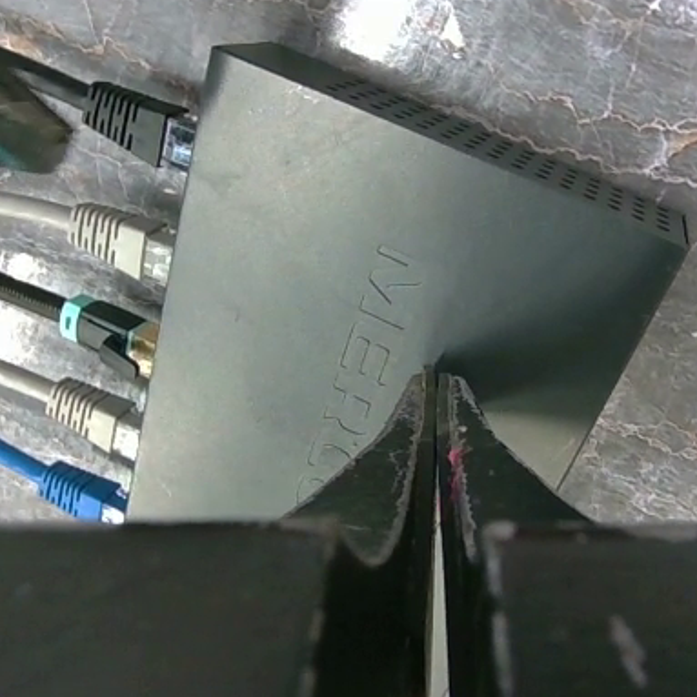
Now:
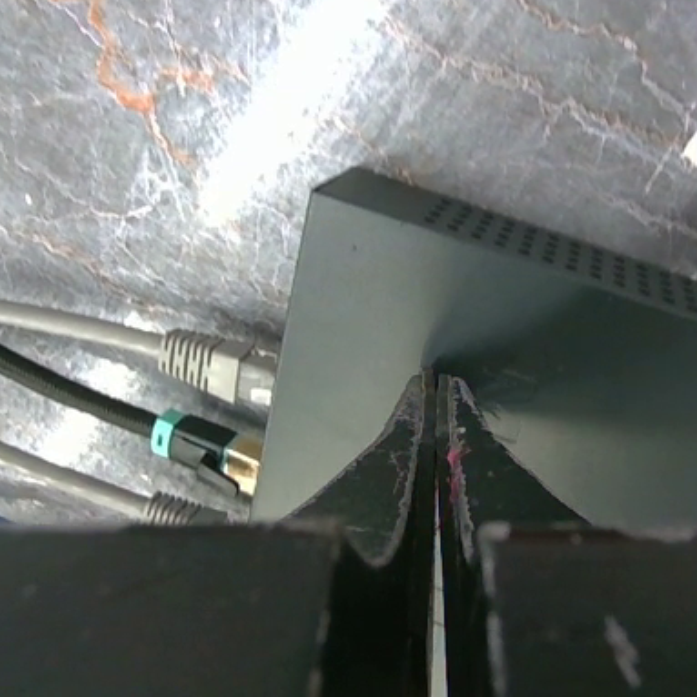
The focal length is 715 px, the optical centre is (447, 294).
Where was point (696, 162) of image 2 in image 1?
[457, 44]
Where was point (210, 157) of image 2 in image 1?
hidden
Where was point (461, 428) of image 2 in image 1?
on the gripper
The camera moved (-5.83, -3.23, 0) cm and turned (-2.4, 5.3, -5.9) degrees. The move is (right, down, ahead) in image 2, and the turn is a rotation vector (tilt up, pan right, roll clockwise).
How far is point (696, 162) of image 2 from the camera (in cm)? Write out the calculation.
Match in image 1: (457, 44)
Lens distortion: small
With the camera's turn undone = (457, 44) rotated by (2.4, -5.3, 5.9) degrees = (418, 9)
Shift in x = 418 - 696 = -278 px
Pixels from centre = 418 - 447 = -29 px
Depth = (focal length * move right - pixels from centre * move ahead) / shift = (715 * (-5.83) - (-29) * 0) / (-278) = (-4168.45 - 0) / (-278) = -4168.45 / (-278) = 15.0 cm
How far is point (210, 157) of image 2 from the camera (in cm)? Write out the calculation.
Match in image 1: hidden, so can't triangulate
Depth ≈ 17.2 cm
